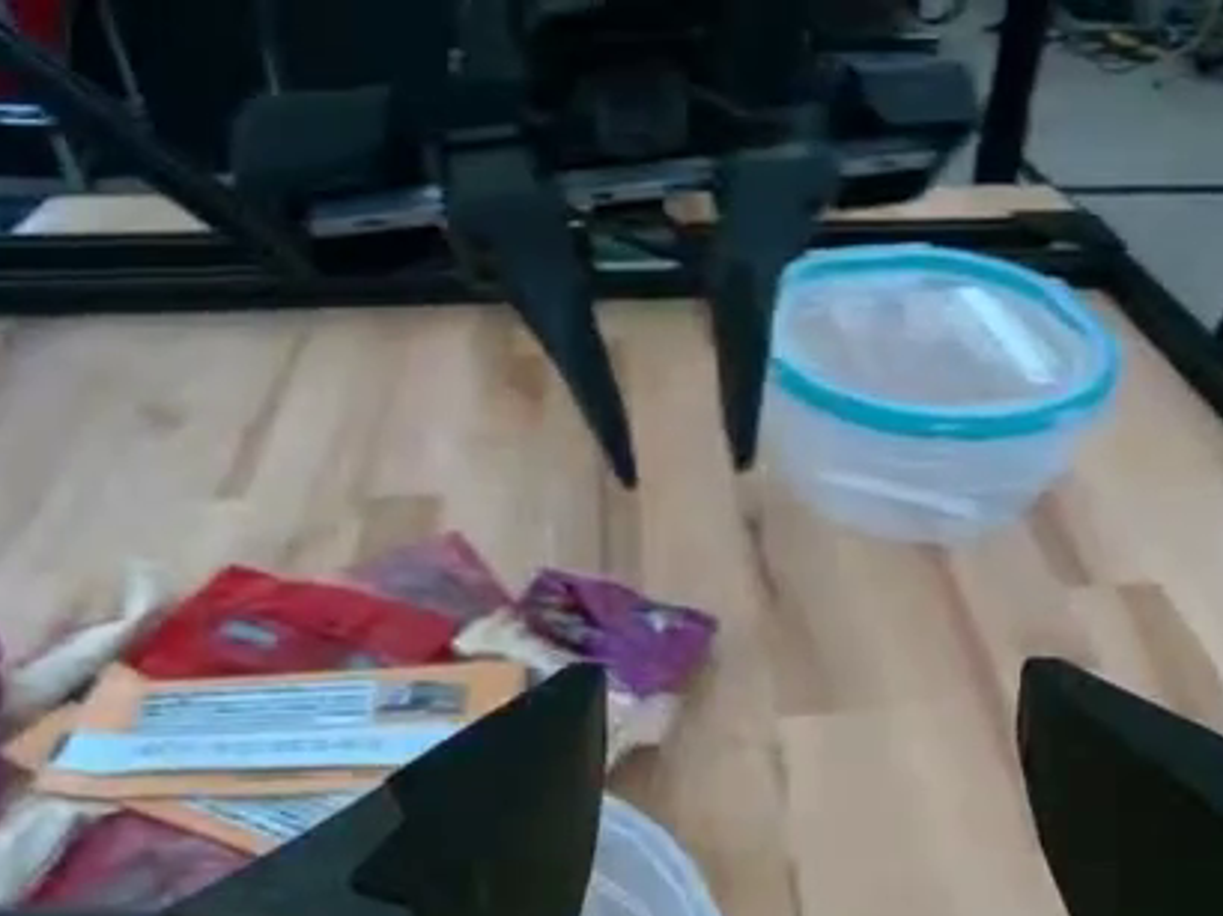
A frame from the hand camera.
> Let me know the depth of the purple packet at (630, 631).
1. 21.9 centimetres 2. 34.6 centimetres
2
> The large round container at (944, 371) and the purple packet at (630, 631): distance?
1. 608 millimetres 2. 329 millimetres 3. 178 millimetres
3
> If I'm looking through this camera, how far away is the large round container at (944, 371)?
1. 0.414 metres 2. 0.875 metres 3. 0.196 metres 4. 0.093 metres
1
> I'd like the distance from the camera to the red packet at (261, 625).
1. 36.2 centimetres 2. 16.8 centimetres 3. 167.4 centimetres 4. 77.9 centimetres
1
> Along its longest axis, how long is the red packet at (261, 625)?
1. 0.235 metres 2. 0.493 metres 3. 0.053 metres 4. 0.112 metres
4
